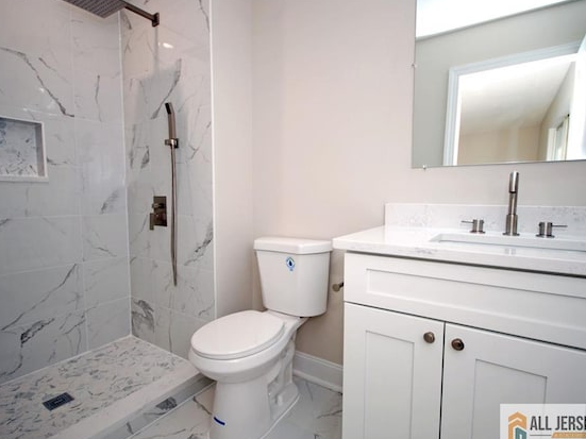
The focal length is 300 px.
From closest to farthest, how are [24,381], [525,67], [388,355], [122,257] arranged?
[388,355] < [525,67] < [24,381] < [122,257]

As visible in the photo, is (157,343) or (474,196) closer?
(474,196)

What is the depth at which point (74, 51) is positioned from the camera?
173cm

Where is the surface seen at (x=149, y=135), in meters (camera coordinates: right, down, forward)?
(-0.88, -0.52, 1.84)

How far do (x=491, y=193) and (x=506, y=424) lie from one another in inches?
31.8

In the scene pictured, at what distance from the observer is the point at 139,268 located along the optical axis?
1.97 metres

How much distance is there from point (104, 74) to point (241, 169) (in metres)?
1.07

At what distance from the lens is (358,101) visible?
147 cm

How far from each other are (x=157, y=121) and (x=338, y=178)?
44.7 inches

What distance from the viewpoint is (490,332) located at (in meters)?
0.79

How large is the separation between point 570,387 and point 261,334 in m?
0.98

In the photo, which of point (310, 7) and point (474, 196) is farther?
point (310, 7)

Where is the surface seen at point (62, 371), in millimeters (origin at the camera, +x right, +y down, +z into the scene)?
(-1269, 838, 1637)

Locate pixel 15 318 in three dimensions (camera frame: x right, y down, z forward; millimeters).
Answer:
(-1446, 516, 1554)

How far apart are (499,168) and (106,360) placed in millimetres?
2253

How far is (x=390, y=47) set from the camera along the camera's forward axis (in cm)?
137

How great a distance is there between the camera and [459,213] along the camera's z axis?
124 centimetres

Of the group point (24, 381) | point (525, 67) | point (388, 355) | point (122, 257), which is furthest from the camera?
point (122, 257)

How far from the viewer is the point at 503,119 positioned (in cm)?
118

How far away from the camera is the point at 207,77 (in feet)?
5.09

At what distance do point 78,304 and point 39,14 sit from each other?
1614mm

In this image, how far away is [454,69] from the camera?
1.26 meters
